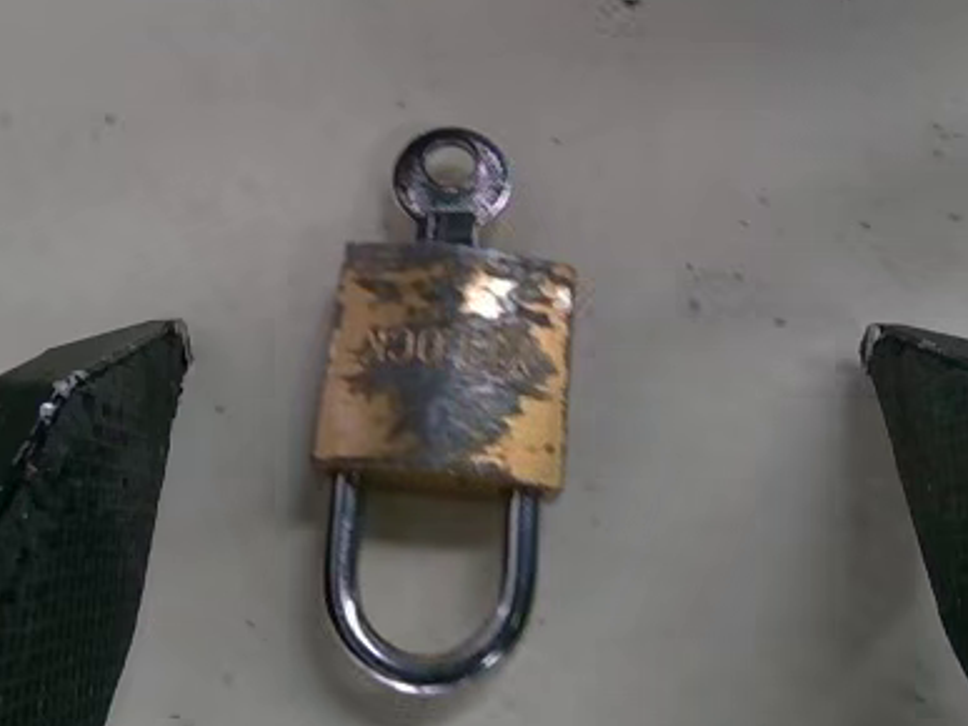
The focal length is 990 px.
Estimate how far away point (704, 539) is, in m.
0.097
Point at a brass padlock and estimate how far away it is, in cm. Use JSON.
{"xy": [443, 401], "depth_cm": 9.4}
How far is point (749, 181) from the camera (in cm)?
11.4
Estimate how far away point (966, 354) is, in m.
0.086
